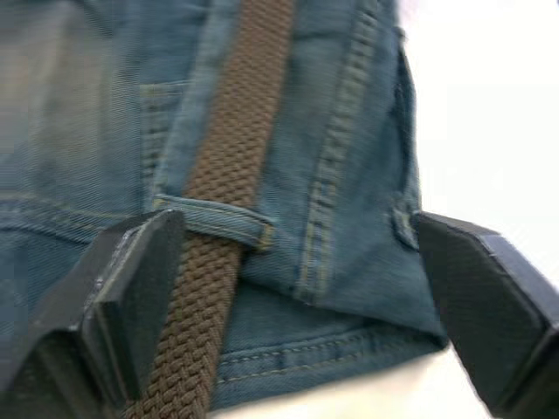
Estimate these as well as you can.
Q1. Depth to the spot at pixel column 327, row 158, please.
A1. The spot at pixel column 327, row 158 sits about 16cm away.

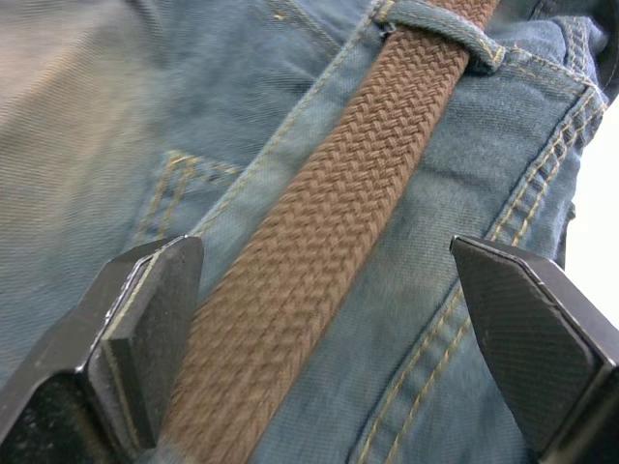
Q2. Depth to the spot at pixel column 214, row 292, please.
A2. The spot at pixel column 214, row 292 sits about 10cm away.

